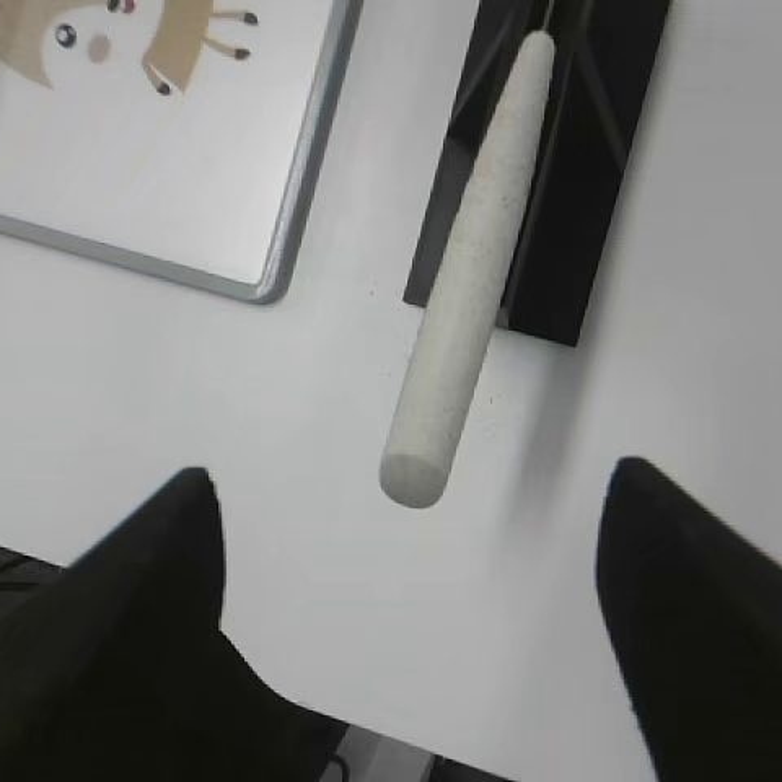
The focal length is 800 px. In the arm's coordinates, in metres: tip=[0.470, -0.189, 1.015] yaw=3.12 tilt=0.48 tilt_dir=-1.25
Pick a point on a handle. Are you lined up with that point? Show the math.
Handle: at (447, 359)
Spot straight below the gripper: (494, 430)
Gap right in the image ≈ -0.005 m
Gap up in the image ≈ 0.029 m
Image right, in the arm's axes = (cos(yaw), sin(yaw)) = (cos(3.12), sin(3.12)) = (-1.000, 0.022)
Image up, in the arm's axes = (-sin(yaw), cos(yaw)) = (-0.022, -1.000)
Move = gap right · image right + gap up · image up = -0.005 · (-1.000, 0.022) + 0.029 · (-0.022, -1.000) = (0.004, -0.029) m
Goal = tip + move = (0.470, -0.189) + (0.004, -0.029) = (0.474, -0.218) m
Distance to move = √(0.004² + (-0.029)²) = 0.029 m
Lined up (within 0.02 m)? 0.029 ≥ 0.02, so no
